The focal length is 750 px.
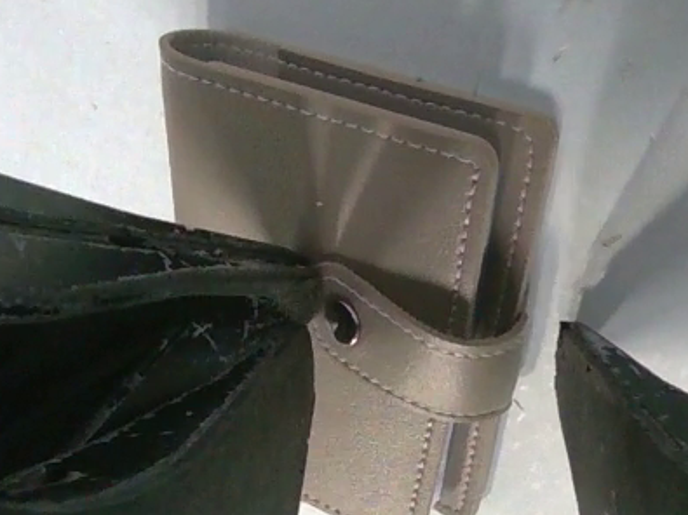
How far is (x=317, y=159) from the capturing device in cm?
13.5

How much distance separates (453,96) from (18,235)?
7.1 centimetres

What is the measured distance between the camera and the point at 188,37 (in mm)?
151

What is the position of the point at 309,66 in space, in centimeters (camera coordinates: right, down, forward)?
(-0.6, -3.6, 14.2)

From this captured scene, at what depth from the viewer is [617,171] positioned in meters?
0.121

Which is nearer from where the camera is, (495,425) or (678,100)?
(678,100)

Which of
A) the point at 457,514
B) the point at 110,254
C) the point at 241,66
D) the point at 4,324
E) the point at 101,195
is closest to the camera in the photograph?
the point at 4,324

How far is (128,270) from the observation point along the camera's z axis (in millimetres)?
109

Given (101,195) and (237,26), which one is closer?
(237,26)

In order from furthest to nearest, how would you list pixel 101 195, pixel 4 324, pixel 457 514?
1. pixel 101 195
2. pixel 457 514
3. pixel 4 324

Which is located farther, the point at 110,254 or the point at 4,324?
the point at 110,254

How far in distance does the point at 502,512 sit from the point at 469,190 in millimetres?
90

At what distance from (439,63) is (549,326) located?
5.4 centimetres

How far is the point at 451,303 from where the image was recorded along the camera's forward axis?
133 mm

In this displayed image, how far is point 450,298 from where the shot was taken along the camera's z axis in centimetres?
13.3

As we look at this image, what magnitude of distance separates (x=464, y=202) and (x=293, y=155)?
0.110 ft

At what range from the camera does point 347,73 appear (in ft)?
0.455

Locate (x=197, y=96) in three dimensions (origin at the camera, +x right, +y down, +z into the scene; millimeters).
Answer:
(-27, -30, 143)

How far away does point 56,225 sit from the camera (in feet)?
0.366

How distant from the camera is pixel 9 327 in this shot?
0.090 metres

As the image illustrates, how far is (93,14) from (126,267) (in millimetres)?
83

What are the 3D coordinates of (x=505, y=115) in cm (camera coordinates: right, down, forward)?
(2.8, -2.4, 12.5)

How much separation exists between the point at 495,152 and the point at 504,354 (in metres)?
0.040
